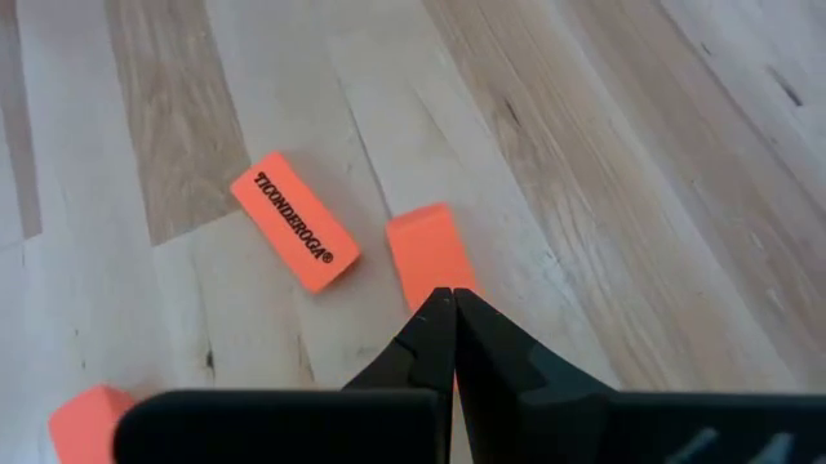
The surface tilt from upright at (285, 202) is 90 degrees.
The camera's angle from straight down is 18 degrees.
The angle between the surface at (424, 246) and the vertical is 89 degrees.
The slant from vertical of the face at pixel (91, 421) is 85 degrees.
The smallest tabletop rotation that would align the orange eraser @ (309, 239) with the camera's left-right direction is 50 degrees.
